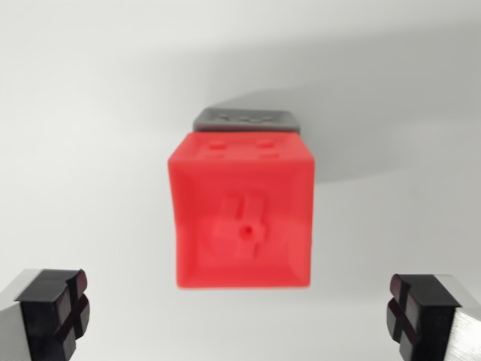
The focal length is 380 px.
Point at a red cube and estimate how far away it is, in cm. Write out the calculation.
Pixel: (243, 186)
Opposite edges: (174, 209), (312, 209)
Size in pixels = 312 - 174 = 138 px
Real size ≈ 5.2 cm
Depth = focal length * real size / size in pixels = 380 * 5.2 / 138 = 14.3 cm
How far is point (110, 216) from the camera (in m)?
0.261
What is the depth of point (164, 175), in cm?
25.2
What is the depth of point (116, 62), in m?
0.232
